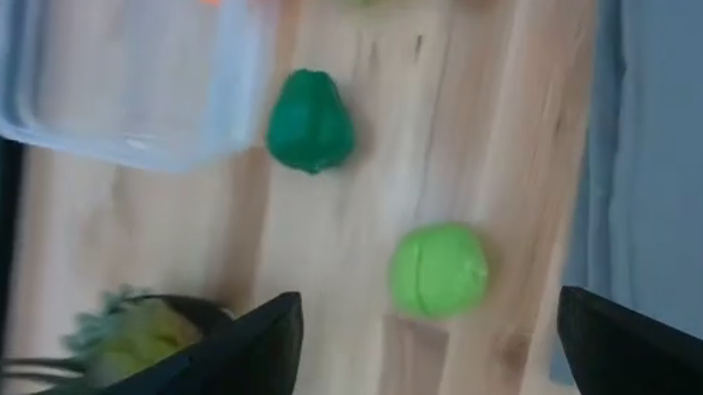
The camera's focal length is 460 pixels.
Looking through the camera, which side of the light green round fruit at (438, 269) does the dark green fruit at (308, 121) not sit on, left or right?
right
If the image were rotated 180 degrees in its own plane, which side of the dark green fruit at (308, 121) would the light green round fruit at (438, 269) be on, right or left?
left
Ranked by vertical place in the image, with rank 1 nearest the top edge, which of the dark green fruit at (308, 121) or the light green round fruit at (438, 269) has the lower-numbered rank?
the dark green fruit
